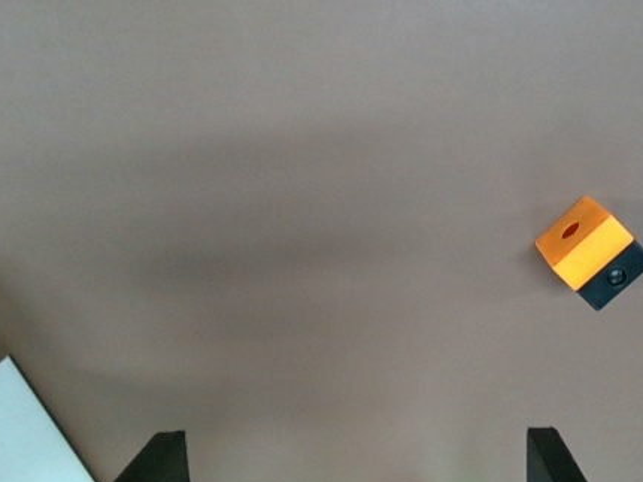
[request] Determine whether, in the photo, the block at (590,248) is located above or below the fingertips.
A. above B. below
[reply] A. above
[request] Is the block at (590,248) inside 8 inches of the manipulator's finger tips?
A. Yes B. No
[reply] B. No
